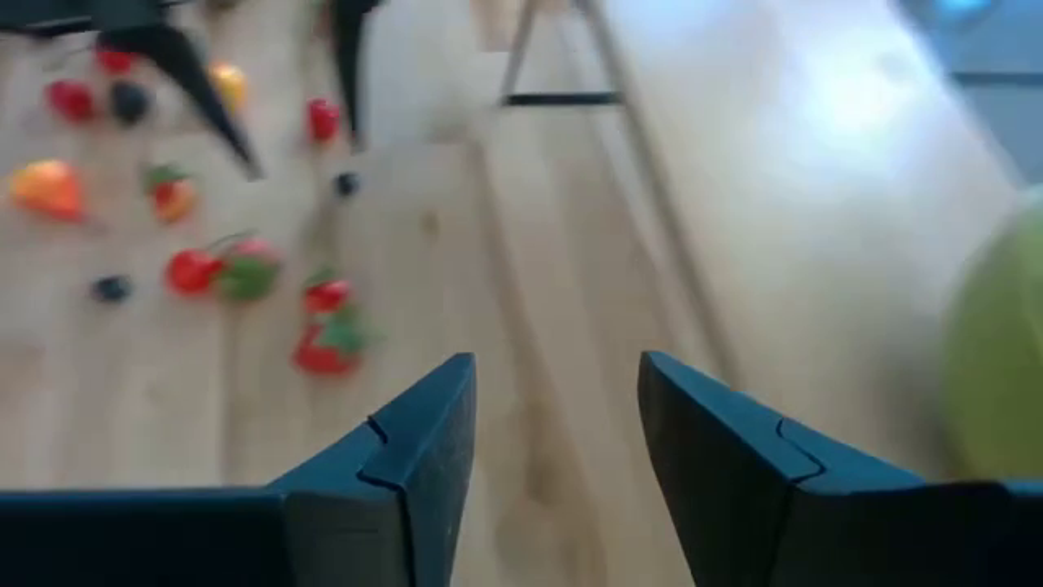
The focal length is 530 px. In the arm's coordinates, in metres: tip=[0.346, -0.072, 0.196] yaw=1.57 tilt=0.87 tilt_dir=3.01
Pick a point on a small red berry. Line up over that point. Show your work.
Small red berry: at (193, 266)
Where the gripper would land: (479, 504)
Error right in the image: about -0.167 m
Error up in the image: about 0.117 m
Image right, in the arm's axes = (cos(yaw), sin(yaw)) = (cos(1.57), sin(1.57)) = (0.001, 1.000)
Image up, in the arm's axes = (-sin(yaw), cos(yaw)) = (-1.000, 0.001)
Move = error right * image right + error up * image up = -0.167 * (0.001, 1.000) + 0.117 * (-1.000, 0.001) = (-0.117, -0.167) m
New position = tip + move = (0.346, -0.072) + (-0.117, -0.167) = (0.229, -0.239) m
Length of the move = sqrt((-0.117)^2 + (-0.167)^2) = 0.204 m
Lined up to begin with (within 0.02 m)? 0.204 >= 0.02, so no
